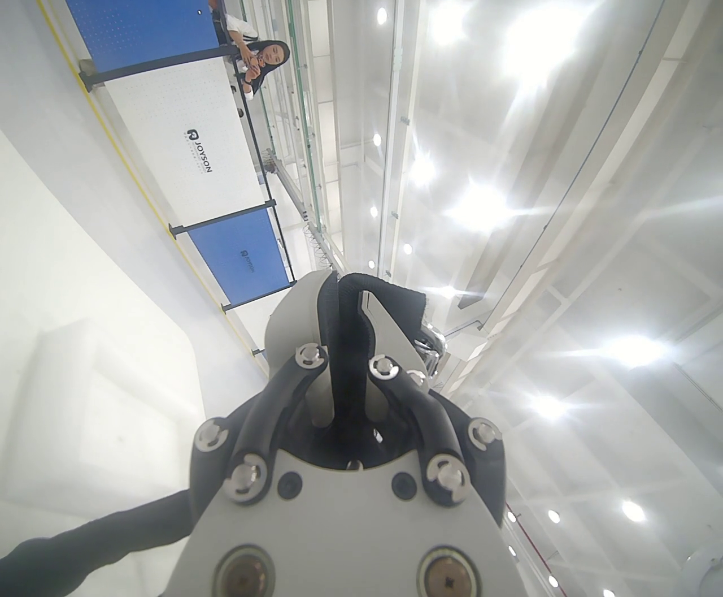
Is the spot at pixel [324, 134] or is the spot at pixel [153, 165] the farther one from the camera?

the spot at pixel [324, 134]

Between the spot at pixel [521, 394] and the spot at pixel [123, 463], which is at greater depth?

the spot at pixel [521, 394]

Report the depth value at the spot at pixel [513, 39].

2.98m

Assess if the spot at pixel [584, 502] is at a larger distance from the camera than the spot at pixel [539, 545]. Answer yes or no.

no

